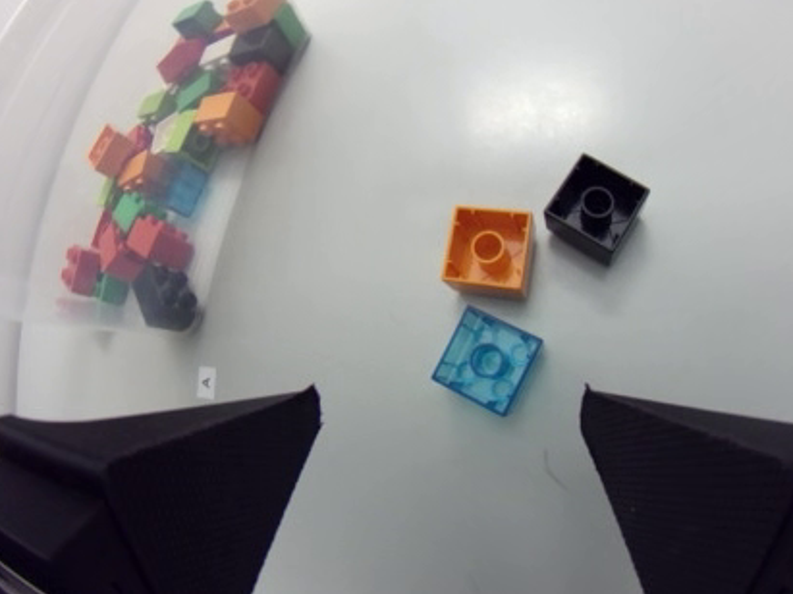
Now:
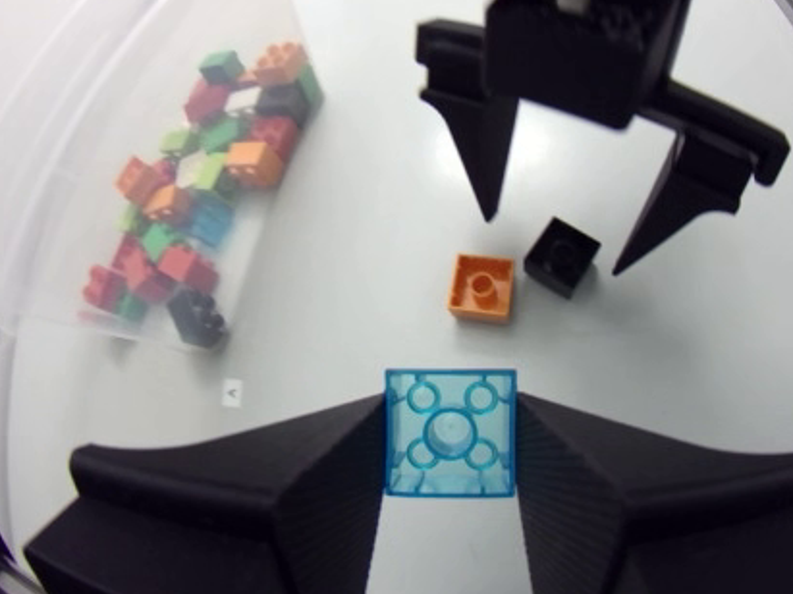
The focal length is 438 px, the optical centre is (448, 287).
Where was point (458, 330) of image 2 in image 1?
[457, 307]
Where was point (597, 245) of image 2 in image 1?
[643, 193]
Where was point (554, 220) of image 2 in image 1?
[584, 159]
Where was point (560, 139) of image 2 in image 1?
[584, 75]
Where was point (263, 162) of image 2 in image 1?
[234, 115]
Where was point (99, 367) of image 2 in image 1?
[86, 353]
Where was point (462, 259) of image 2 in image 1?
[461, 213]
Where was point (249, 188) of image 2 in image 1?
[225, 146]
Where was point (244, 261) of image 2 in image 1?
[219, 231]
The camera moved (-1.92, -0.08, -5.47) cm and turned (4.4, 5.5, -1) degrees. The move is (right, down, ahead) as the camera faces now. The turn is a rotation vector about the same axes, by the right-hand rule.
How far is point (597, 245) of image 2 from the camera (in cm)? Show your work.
Same point in image 1: (643, 193)
Lens distortion: too large to triangulate
Depth by eye ≈ 22.8 cm
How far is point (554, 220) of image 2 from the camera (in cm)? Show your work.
Same point in image 1: (584, 159)
Lens distortion: too large to triangulate
Depth by eye ≈ 23.6 cm
